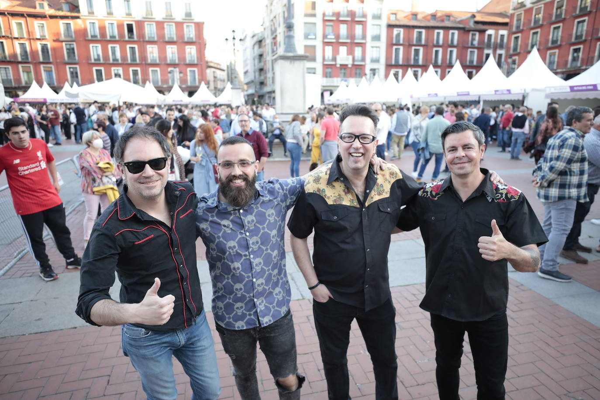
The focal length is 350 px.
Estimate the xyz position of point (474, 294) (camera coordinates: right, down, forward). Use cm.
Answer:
(105, 57, 214)

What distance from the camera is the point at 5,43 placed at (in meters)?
43.1

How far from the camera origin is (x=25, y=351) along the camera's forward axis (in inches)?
128

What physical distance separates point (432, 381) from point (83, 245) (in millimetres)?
5422

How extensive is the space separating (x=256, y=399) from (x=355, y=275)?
1075mm

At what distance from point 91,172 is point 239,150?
416 cm

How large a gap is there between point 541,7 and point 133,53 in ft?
160

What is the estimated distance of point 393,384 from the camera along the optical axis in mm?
2410

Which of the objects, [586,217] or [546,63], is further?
[546,63]

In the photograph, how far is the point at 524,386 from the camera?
2.74 m

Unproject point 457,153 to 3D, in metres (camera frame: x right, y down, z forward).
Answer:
(0.95, -0.28, 2.13)

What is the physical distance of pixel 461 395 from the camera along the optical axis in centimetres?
270

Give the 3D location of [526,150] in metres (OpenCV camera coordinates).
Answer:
(5.53, -1.20, 8.65)

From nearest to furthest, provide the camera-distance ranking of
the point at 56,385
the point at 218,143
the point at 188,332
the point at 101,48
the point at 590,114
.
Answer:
the point at 188,332, the point at 56,385, the point at 590,114, the point at 218,143, the point at 101,48

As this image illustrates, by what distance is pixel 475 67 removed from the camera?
175ft

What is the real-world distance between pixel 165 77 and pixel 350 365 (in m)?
52.7

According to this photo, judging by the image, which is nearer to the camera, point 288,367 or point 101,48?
point 288,367

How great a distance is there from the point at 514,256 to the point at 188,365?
1.96 meters

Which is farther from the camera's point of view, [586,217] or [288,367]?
[586,217]

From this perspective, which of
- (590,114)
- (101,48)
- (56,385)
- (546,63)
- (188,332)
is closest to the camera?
(188,332)

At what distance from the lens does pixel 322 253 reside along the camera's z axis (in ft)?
7.64

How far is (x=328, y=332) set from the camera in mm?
2348

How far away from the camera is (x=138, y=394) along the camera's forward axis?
9.08 feet
